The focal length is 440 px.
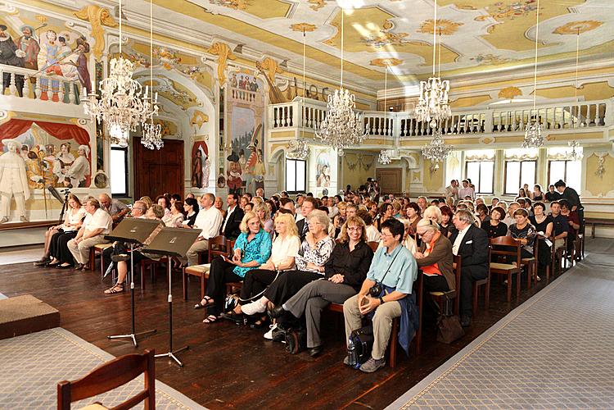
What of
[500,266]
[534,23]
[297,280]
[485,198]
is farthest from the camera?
[485,198]

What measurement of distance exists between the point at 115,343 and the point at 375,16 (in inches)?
378

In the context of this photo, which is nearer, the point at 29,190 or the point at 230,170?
the point at 29,190

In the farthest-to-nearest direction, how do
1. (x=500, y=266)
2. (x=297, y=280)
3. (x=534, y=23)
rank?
(x=534, y=23) → (x=500, y=266) → (x=297, y=280)

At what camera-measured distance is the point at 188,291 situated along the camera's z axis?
20.1 ft

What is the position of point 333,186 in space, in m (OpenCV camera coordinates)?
(1.02, -0.71, 16.84)

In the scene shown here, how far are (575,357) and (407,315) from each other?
167 centimetres

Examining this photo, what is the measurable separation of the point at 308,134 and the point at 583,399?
1088 cm

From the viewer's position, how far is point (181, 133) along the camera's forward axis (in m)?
13.5

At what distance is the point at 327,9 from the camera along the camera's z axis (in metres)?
10.4

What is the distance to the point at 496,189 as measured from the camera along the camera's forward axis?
16188 mm

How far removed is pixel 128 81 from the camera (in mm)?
7047

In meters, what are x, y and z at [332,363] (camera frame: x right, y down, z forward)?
(0.22, 1.38, 3.81)

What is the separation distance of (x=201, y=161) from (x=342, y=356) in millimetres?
9917

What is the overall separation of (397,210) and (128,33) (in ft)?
24.4

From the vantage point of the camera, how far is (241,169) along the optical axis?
1312 cm

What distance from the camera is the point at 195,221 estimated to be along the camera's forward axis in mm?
7387

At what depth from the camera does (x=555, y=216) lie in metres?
8.22

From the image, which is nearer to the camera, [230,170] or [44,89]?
[44,89]

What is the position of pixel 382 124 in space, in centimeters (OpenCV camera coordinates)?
(274, -292, 1587)

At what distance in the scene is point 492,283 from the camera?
23.1 ft

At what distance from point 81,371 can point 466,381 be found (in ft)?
10.2

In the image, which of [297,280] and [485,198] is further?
[485,198]
